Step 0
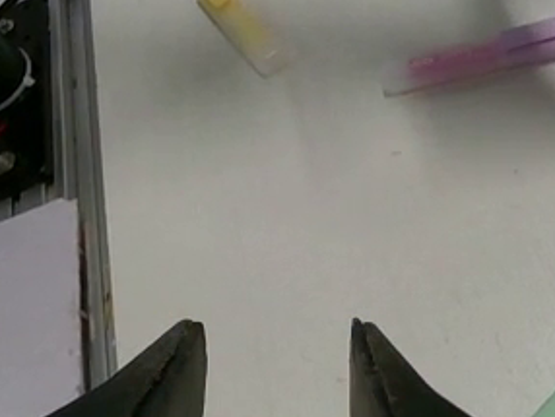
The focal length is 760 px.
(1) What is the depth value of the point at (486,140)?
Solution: 45.0 cm
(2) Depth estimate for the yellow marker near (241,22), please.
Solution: 56.5 cm
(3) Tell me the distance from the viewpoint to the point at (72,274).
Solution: 51.6 cm
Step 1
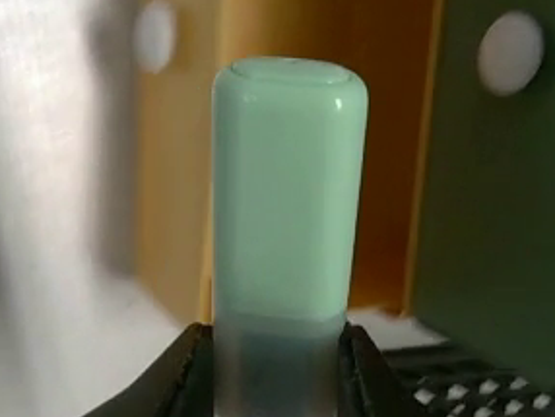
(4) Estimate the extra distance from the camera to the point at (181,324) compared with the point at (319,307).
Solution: 12.2 cm
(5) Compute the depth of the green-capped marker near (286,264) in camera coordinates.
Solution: 12.1 cm
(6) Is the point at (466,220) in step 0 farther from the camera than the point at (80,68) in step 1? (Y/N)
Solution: Y
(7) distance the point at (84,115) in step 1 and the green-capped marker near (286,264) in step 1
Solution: 17.1 cm
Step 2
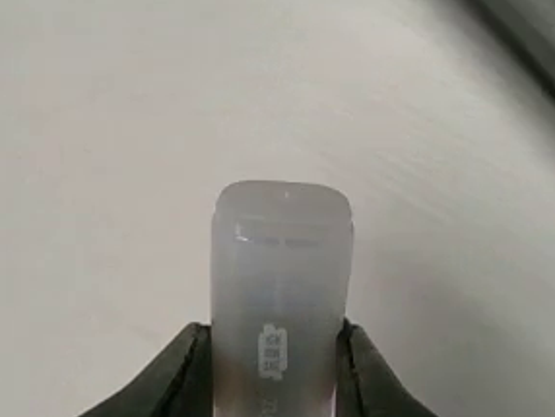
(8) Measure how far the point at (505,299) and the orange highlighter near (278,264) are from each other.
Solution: 15.6 cm
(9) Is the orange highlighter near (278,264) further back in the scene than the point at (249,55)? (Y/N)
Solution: N
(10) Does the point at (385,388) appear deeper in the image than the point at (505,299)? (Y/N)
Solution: N
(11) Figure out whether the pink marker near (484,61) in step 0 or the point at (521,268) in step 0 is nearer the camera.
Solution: The point at (521,268) in step 0
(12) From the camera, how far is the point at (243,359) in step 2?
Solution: 13.8 cm
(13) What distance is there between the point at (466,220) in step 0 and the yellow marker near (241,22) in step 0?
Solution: 23.8 cm
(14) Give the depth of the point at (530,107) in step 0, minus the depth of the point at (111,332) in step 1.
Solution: 15.7 cm
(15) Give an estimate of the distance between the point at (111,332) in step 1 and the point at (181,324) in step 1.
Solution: 5.7 cm
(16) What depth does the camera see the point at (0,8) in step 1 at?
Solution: 25.2 cm
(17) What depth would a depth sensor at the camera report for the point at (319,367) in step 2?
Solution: 14.0 cm
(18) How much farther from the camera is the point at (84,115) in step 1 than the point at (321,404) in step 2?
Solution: 12.8 cm
